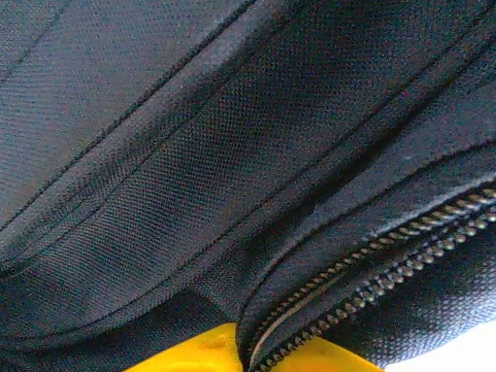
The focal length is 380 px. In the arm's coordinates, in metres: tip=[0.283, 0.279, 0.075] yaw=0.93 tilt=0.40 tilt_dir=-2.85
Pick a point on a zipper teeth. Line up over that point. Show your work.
Zipper teeth: at (491, 201)
Where the gripper would land: (250, 342)
Offset right in the picture ≈ 0.046 m
Offset up in the picture ≈ 0.040 m
Picture right, in the arm's axes = (cos(yaw), sin(yaw)) = (cos(0.93), sin(0.93)) = (0.598, 0.802)
Picture up, in the arm's axes = (-sin(yaw), cos(yaw)) = (-0.802, 0.598)
Move = offset right × picture right + offset up × picture up = 0.046 × (0.598, 0.802) + 0.040 × (-0.802, 0.598) = (-0.005, 0.061) m
New position = tip + move = (0.283, 0.279) + (-0.005, 0.061) = (0.278, 0.340) m
Length of the move = √((-0.005)² + 0.061²) = 0.061 m
Lined up before moving (within 0.02 m)? 0.061 ≥ 0.02, so no
